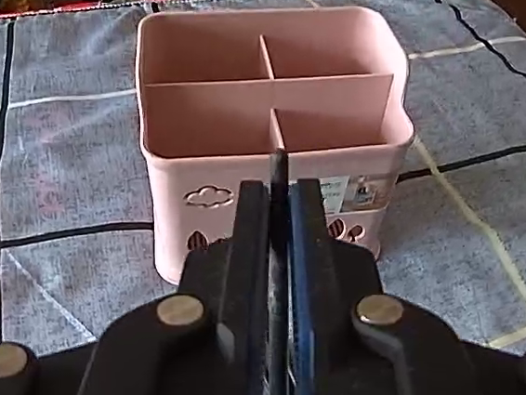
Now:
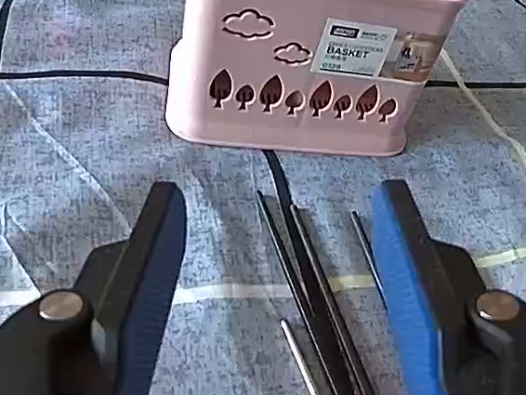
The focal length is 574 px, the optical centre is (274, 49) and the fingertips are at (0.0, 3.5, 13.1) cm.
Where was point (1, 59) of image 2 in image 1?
[0, 228]
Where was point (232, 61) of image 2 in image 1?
[202, 225]
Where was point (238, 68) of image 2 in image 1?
[208, 228]
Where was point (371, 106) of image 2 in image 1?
[339, 233]
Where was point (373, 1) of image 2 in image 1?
[321, 159]
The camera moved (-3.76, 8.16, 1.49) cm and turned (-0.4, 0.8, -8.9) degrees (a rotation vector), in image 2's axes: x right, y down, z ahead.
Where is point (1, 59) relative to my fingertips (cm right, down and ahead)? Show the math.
Same point in image 1: (0, 228)
Lens distortion: too large to triangulate
Depth ≈ 32.8 cm
Right of the camera ≈ -17.0 cm
Down from the camera ≈ 0.7 cm
From the fingertips = (right, down, depth) − fingertips = (-17.0, 0.7, 32.8) − (0.0, 3.5, 13.1) = (-17.0, -2.8, 19.7) cm
Between the fingers? no
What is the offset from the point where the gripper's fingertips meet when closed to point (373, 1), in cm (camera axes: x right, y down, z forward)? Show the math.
Same point in image 1: (321, 159)
Lens distortion: small
Without the rotation = (321, 159) rotated by (0.4, -0.8, 8.9) degrees = (296, 160)
Parallax in y = 160 − 1 = 159 px
Pixels from centre = 160 − 49 = 111 px
Depth = (focal length × move down − pixels from centre × move ahead) / parallax = (574 × 8.16 − 111 × 1.49) / 159 = (4683.84 − 165.39) / 159 = 4518.45 / 159 = 28.4 cm
Right of the camera = (x − centre x) × depth / focal length = (373 − 274) × 28.4 / 574 = 4.9 cm
Down from the camera = (y − centre y) × depth / focal length = (1 − 49) × 28.4 / 574 = -2.4 cm
From the fingertips = (right, down, depth) − fingertips = (4.9, -2.4, 28.4) − (0.0, 3.5, 13.1) = (4.9, -5.9, 15.3) cm
Between the fingers? no
